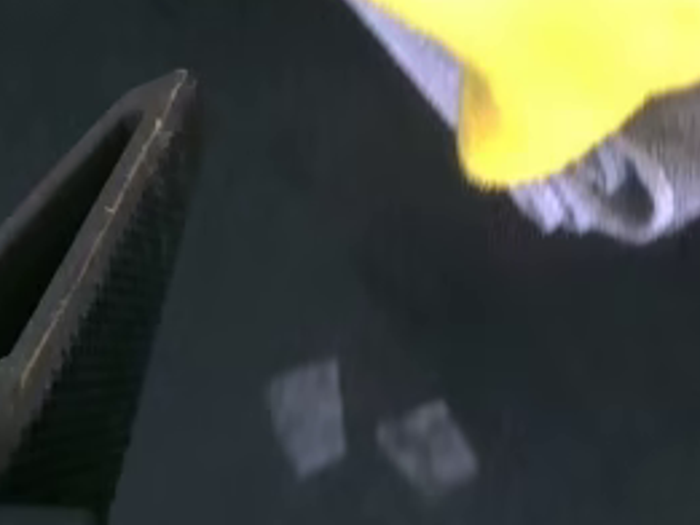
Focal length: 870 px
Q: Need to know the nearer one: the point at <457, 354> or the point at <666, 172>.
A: The point at <666, 172>
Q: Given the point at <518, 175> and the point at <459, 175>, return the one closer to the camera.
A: The point at <518, 175>
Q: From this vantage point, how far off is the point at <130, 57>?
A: 228 millimeters
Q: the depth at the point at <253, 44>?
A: 232 millimeters
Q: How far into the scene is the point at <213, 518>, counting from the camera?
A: 246 millimeters
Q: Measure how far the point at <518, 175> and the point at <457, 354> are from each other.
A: 85 millimeters
